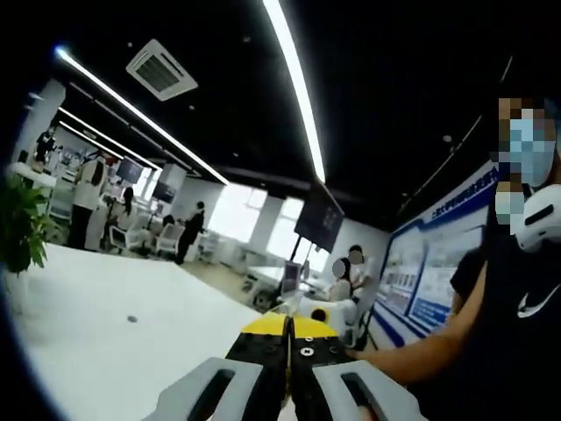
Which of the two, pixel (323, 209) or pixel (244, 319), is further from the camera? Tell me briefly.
Pixel (323, 209), I'd say.
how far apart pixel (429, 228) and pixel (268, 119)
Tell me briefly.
They're about 110.4 inches apart.
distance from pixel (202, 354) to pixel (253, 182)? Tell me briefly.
Best guess: 197.8 inches.
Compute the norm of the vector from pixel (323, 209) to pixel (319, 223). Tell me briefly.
About 3.8 inches.
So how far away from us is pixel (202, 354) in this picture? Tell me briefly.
The depth is 16.8 inches.
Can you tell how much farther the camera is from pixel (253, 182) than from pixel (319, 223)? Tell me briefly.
155.0 inches more distance.
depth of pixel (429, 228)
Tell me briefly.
Roughly 84.2 inches.
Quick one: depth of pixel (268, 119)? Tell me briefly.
92.1 inches.
